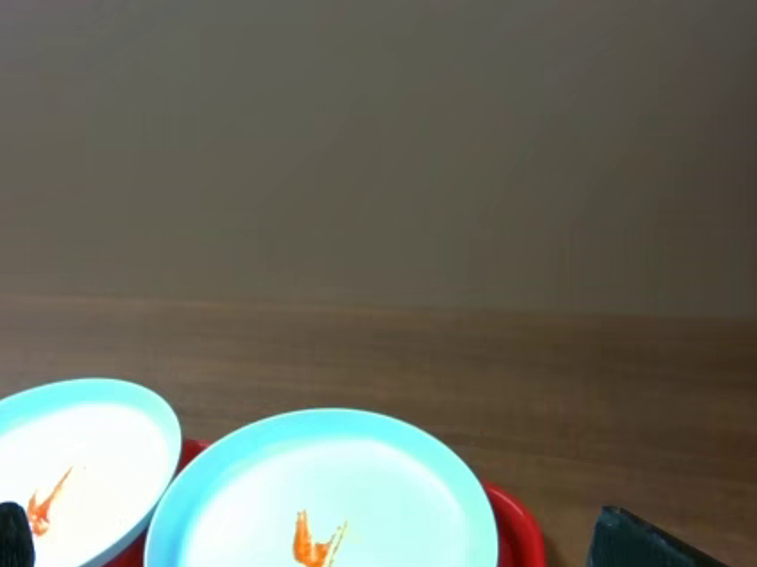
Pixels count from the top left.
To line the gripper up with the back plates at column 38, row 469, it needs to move 18.5 cm left.
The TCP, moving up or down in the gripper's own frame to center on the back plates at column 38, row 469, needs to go 18.3 cm down.
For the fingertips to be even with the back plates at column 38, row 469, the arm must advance 24.0 cm.
